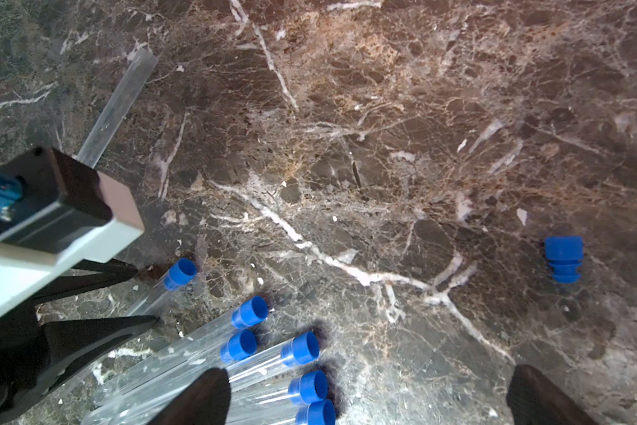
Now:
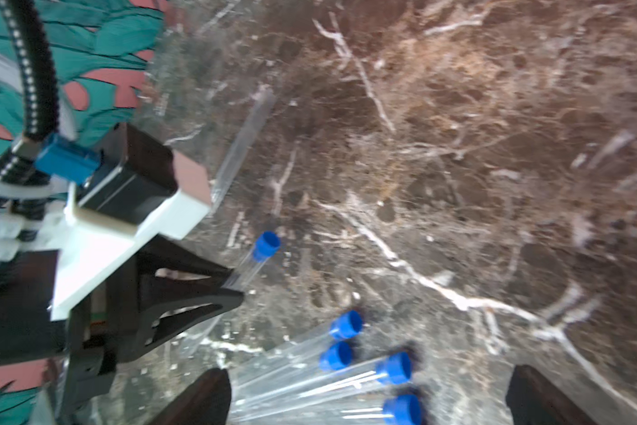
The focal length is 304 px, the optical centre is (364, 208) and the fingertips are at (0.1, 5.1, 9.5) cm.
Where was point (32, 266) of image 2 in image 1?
out of view
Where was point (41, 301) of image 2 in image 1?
out of view
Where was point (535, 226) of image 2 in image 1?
[427, 204]
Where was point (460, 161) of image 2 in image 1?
[363, 142]
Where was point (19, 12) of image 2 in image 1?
out of view
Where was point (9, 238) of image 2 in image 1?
out of view
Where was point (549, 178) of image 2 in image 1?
[439, 160]
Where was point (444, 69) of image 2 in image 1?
[347, 48]
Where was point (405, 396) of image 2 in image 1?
[312, 373]
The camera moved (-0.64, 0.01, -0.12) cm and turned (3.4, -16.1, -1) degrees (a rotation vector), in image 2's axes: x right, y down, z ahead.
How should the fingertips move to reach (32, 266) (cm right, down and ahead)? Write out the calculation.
Same point in image 1: out of view, so can't triangulate
Depth ≈ 14.6 cm
Right of the camera ≈ -16.0 cm
Down from the camera ≈ 2.6 cm
Offset = (right, down, depth) - fingertips = (-16.0, 2.6, 14.6) - (0.1, 5.1, 9.5) = (-16.1, -2.5, 5.1) cm
Would the fingertips close on that exact spot? no
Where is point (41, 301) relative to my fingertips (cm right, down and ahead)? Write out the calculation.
Same point in image 1: out of view, so can't triangulate
Depth ≈ 14.6 cm
Right of the camera ≈ -15.6 cm
Down from the camera ≈ 4.2 cm
Offset = (right, down, depth) - fingertips = (-15.6, 4.2, 14.6) - (0.1, 5.1, 9.5) = (-15.7, -0.9, 5.1) cm
Would the fingertips close on that exact spot? no
